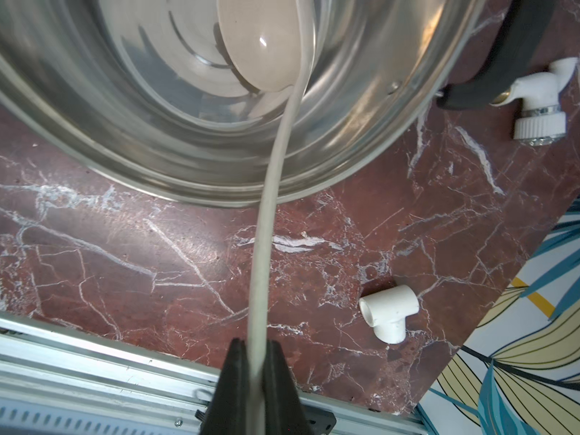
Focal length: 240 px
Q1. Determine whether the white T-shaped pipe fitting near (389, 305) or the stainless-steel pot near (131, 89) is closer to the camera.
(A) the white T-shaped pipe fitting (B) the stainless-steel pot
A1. (B)

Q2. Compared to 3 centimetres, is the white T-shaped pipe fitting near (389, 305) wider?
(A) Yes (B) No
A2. (A)

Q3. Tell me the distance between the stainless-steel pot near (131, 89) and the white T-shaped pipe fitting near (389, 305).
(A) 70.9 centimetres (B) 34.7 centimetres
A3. (B)

